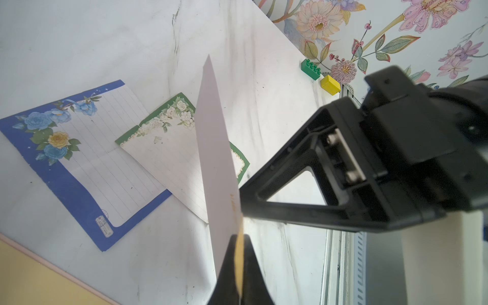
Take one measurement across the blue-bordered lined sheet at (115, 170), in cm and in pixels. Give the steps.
Actual span ≈ 16.8 cm
Edge pixels: (57, 101), (150, 212)
Apparent span = √((150 - 57)² + (212 - 101)²) = 145 px
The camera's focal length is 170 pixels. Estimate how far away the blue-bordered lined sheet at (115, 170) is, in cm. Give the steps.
Distance = focal length × actual span / apparent span = 170 × 16.8 / 145 = 19.7 cm
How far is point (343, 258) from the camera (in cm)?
36.0
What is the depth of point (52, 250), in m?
0.165
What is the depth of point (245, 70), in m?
0.396
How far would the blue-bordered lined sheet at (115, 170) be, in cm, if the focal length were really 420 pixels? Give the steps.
Distance = focal length × actual span / apparent span = 420 × 16.8 / 145 = 48.7 cm
